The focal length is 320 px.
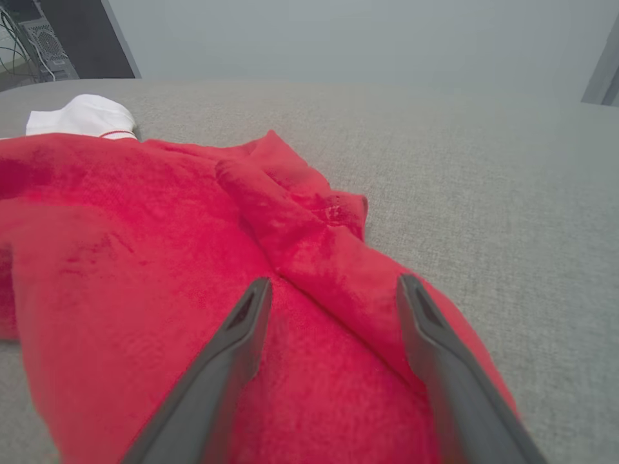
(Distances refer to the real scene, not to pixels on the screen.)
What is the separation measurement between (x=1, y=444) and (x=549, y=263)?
0.754 ft

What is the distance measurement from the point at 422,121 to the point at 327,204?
0.476 feet

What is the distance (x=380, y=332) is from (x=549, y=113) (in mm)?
254

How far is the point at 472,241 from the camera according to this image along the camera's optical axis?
145mm

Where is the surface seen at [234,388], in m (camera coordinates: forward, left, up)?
(0.073, 0.018, -0.037)

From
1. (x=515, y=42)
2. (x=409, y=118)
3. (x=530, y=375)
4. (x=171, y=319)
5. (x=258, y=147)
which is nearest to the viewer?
(x=530, y=375)

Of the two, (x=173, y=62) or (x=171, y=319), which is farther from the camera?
(x=173, y=62)

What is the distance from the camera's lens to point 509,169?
18.6cm

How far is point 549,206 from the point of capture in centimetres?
15.8

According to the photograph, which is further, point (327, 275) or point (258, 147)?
point (258, 147)

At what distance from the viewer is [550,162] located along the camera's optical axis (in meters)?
0.188

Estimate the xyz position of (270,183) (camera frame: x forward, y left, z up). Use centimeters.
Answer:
(14.2, 1.7, 2.1)

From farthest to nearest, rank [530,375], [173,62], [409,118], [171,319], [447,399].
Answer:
[173,62] > [409,118] > [171,319] > [530,375] > [447,399]

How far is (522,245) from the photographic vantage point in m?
0.141

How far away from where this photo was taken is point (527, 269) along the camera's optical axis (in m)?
0.131

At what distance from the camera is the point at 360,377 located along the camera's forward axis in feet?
0.334

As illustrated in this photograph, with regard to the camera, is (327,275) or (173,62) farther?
(173,62)

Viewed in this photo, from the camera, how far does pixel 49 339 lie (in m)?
0.105

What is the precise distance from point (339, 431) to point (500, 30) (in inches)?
24.71

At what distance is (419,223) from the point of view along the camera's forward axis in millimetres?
157

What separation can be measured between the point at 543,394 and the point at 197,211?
0.562 feet

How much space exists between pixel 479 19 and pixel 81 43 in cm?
158.1

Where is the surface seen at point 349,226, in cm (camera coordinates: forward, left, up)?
(13.5, -1.7, 0.2)
